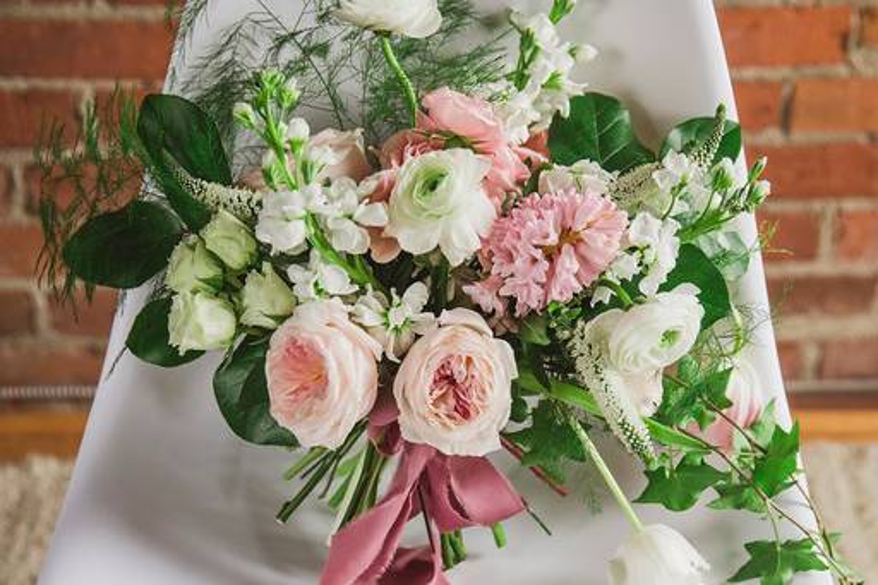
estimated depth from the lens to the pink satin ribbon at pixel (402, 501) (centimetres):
131.0
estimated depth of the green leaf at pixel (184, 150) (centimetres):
129.2
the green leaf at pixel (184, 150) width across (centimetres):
4.8
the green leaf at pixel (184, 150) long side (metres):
0.091
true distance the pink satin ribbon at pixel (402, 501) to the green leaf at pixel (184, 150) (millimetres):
283
